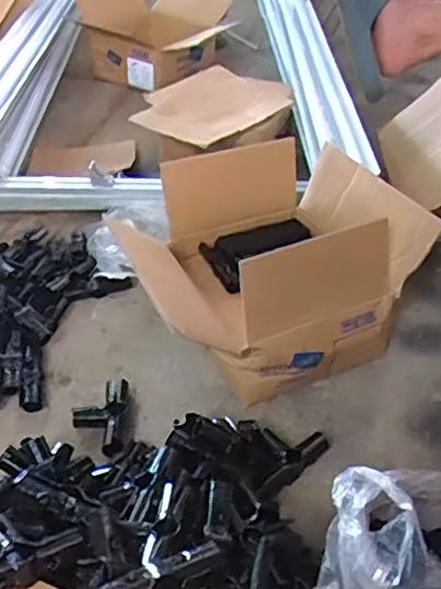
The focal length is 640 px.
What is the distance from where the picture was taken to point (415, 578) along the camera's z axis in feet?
2.18

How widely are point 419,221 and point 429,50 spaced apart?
0.881 feet

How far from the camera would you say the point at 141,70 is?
2227mm

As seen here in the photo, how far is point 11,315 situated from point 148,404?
30.1cm

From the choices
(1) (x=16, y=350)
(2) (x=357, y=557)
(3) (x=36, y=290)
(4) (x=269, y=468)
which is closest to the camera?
(2) (x=357, y=557)

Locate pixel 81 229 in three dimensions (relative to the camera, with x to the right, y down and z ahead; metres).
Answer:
(-0.297, -0.139, 1.391)

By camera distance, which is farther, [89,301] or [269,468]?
[89,301]

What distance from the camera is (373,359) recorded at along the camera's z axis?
111.8cm

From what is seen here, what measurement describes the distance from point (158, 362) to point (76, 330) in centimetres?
17.1

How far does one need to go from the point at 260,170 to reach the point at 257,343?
0.42 meters

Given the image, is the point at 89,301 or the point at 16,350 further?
the point at 89,301

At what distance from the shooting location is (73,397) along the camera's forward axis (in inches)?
40.52

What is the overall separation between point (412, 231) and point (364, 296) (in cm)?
15.5

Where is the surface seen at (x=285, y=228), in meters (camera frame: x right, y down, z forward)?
(0.128, -0.131, 1.276)

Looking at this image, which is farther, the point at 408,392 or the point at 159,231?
the point at 159,231

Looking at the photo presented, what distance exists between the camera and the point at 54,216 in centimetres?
154.9

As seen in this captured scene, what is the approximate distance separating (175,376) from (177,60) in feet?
4.45

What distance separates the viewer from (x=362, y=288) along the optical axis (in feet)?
3.33

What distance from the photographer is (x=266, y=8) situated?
259.9 cm

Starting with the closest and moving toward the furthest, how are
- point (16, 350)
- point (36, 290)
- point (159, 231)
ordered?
1. point (16, 350)
2. point (36, 290)
3. point (159, 231)

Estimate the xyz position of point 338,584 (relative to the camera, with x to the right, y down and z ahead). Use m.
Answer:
(0.141, 0.345, 0.744)

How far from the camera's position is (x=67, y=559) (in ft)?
2.21

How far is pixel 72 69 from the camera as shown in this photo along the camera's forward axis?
2240mm
